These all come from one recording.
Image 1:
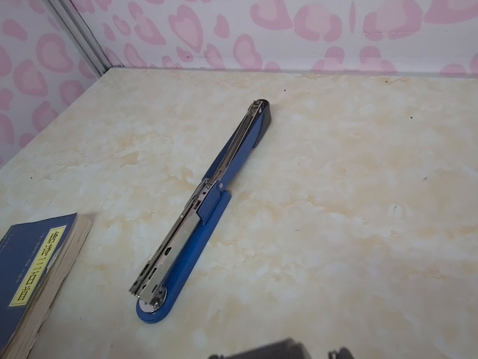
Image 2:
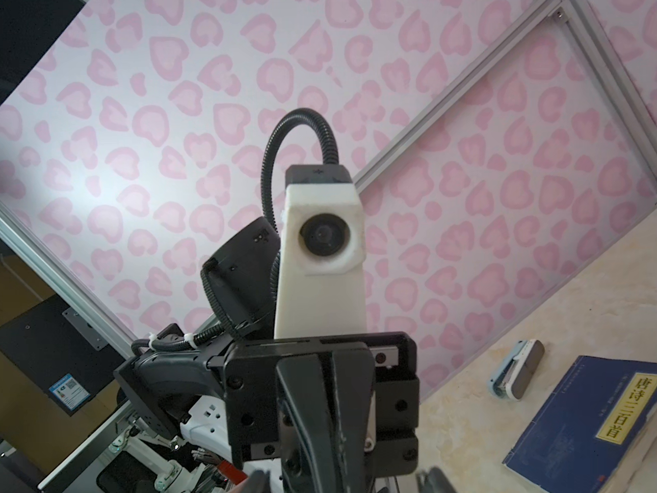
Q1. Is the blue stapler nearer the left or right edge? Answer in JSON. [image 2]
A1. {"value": "right"}

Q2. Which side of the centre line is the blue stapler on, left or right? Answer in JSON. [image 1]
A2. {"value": "left"}

